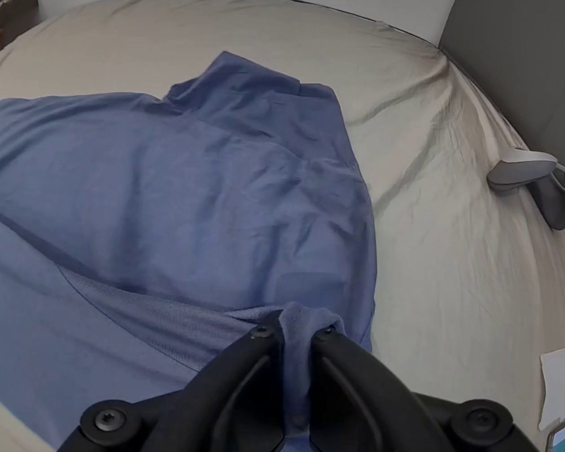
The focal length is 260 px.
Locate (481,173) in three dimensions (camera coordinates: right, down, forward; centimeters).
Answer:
(28.7, -7.2, 28.8)

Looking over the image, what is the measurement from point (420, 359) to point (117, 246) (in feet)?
0.79

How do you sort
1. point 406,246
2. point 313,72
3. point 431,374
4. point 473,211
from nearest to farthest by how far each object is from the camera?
point 431,374
point 406,246
point 473,211
point 313,72

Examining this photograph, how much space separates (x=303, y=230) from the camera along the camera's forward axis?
0.19 meters

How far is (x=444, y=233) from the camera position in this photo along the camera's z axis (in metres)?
0.22

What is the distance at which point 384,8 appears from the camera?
711 mm

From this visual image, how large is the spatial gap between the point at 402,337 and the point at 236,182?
0.588ft

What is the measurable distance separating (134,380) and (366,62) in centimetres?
58.4

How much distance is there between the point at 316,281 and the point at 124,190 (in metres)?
0.17

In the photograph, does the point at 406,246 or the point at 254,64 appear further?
the point at 254,64

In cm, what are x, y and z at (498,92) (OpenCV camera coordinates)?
(56.2, -34.1, 44.1)

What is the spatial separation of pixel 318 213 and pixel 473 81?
30.15 inches

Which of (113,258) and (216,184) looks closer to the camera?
(113,258)

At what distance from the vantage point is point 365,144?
27.6cm

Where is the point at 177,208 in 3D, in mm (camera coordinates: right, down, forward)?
(-83, -13, 192)

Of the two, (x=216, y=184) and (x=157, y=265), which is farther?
(x=216, y=184)

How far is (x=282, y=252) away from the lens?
181 millimetres

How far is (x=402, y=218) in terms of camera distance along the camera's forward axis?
0.734ft

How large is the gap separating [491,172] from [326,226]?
29.0 centimetres

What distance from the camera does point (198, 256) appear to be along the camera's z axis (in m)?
0.17

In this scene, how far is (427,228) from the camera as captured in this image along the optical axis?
0.22m

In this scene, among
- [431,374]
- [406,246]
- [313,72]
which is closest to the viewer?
[431,374]

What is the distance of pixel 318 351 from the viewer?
0.264 ft
